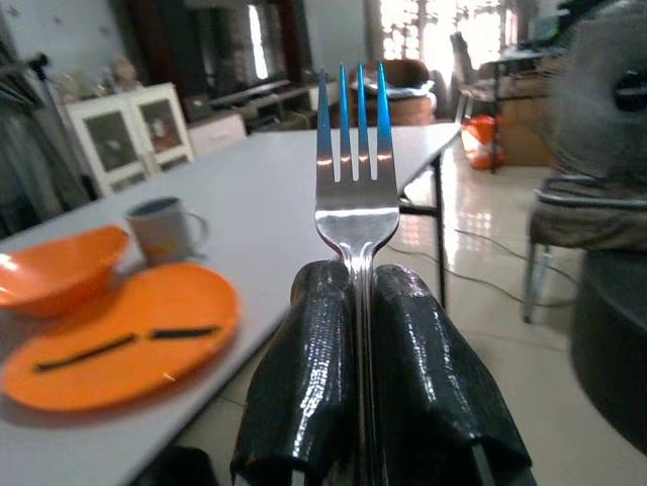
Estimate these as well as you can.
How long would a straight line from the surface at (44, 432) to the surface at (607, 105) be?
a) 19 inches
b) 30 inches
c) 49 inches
c)
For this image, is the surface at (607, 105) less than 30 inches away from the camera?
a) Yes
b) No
b)
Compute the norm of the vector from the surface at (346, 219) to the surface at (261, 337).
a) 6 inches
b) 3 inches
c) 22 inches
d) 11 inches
d)
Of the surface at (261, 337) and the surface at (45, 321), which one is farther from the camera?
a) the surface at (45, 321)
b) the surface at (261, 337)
a)
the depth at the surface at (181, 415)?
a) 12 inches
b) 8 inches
a)
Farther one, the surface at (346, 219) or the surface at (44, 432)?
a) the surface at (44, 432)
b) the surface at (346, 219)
a)
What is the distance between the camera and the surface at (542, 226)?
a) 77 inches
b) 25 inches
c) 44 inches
c)
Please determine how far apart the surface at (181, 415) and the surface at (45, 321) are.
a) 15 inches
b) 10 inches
b)
